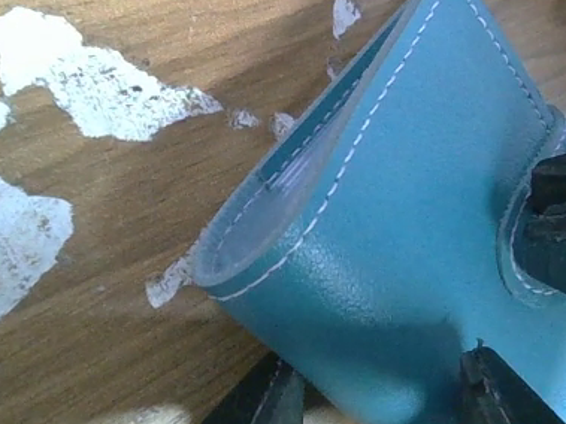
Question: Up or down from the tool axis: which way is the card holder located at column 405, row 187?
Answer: Up.

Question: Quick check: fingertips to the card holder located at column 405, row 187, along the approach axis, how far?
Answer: 0.8 centimeters.

